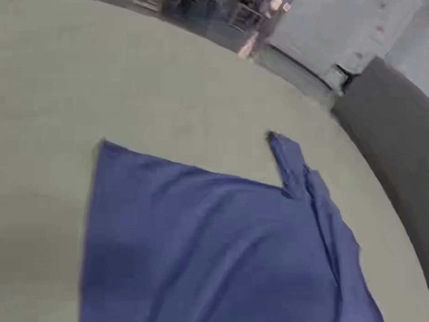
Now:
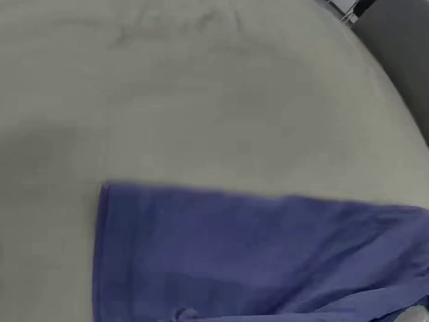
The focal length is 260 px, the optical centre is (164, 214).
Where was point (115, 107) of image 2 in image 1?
[91, 220]
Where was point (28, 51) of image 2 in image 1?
[35, 169]
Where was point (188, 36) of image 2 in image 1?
[153, 156]
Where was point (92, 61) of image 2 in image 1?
[79, 182]
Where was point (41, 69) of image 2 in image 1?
[44, 186]
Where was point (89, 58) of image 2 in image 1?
[77, 179]
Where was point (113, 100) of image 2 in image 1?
[90, 215]
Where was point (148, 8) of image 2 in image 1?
[126, 130]
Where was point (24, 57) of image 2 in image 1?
[33, 174]
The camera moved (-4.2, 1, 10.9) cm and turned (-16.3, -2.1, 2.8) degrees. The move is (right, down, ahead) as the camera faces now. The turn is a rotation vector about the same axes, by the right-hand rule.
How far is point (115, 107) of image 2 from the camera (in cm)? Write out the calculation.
In image 1: (91, 220)
Lens distortion: too large to triangulate
Depth by eye: about 19.7 cm
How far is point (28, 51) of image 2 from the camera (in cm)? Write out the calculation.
In image 1: (35, 169)
Lens distortion: too large to triangulate
Depth by eye: about 18.8 cm
